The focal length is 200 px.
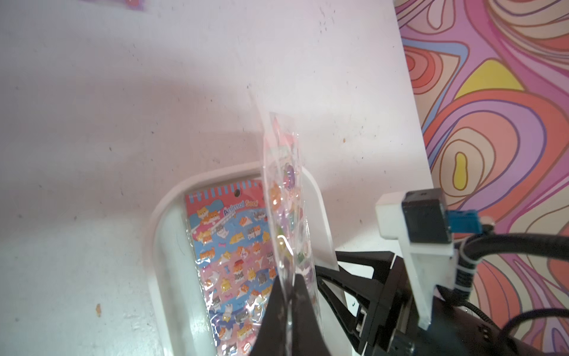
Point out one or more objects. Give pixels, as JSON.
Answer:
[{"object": "white storage box", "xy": [160, 221]}]

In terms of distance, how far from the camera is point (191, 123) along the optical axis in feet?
0.709

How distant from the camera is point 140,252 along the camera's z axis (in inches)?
7.04

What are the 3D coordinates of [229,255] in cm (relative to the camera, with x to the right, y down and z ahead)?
(-5.2, 7.1, 18.7)

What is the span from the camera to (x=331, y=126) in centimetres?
33.7

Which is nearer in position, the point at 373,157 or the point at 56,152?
the point at 56,152

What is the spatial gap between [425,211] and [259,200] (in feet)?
0.471

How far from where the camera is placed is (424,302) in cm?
15.0

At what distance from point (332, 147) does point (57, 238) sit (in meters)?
0.323

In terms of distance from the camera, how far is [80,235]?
16.0 cm

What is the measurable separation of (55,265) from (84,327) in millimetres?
50

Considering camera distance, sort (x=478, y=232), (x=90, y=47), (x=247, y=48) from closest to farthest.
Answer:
(x=478, y=232) → (x=90, y=47) → (x=247, y=48)

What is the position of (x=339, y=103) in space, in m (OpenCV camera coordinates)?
(0.097, -0.119, 0.354)

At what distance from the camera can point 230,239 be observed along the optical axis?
189mm

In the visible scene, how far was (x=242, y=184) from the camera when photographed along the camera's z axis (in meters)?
0.200

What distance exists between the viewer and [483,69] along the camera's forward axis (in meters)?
0.459

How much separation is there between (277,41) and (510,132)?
21.17 inches

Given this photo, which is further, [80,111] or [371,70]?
[371,70]
